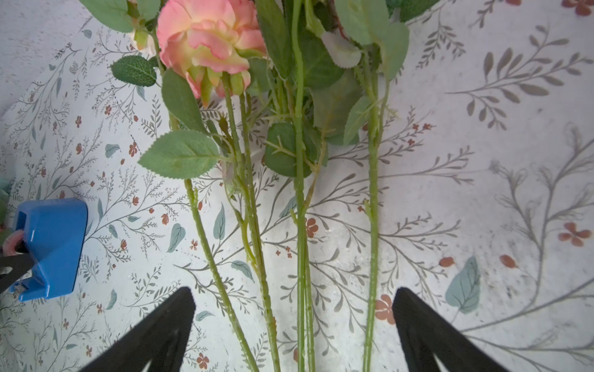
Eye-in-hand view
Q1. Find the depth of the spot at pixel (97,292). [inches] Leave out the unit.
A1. 10.6

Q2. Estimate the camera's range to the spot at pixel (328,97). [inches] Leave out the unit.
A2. 5.7

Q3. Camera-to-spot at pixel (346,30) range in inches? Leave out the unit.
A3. 4.8

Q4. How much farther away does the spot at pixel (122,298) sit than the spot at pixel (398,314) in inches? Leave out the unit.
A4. 6.2

